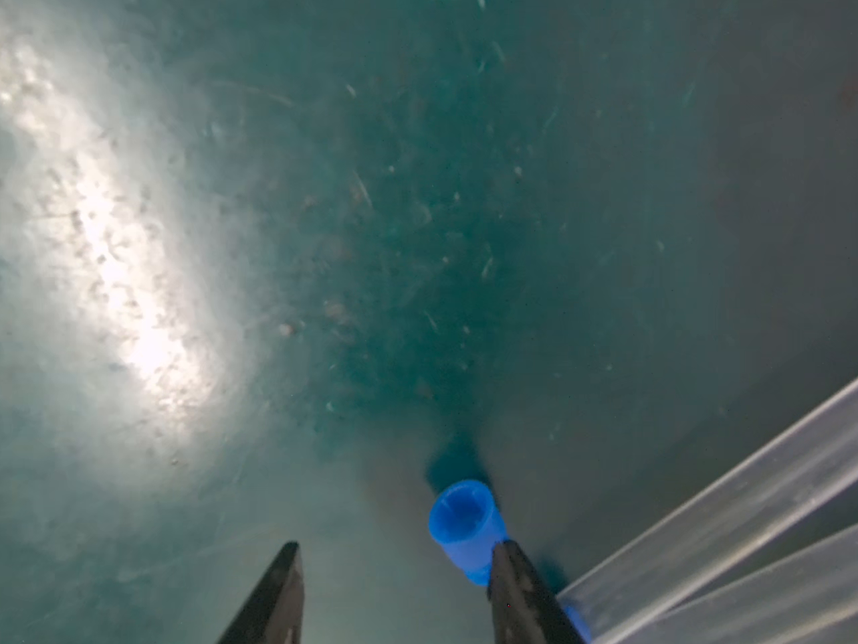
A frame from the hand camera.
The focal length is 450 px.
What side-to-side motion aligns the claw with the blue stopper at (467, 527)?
Right by 1.7 centimetres.
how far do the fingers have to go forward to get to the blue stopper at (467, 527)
1.2 centimetres.
